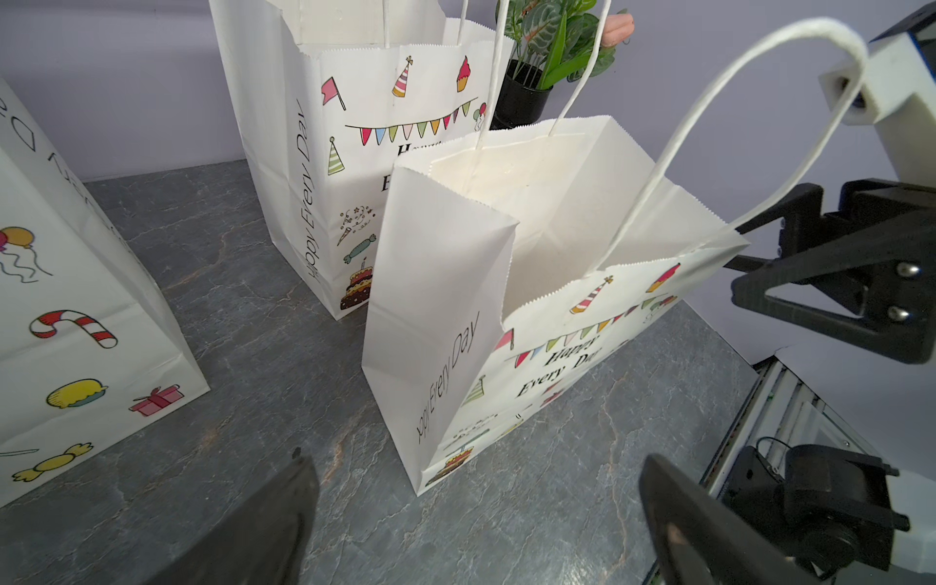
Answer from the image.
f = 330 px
what in-plane offset gets the end effector aligned with the bag at pixel (336, 106) in the wrist cam view
Reply in plain English.
To aim the arm at the bag at pixel (336, 106), jog it 9.5 cm left and 9.1 cm up.
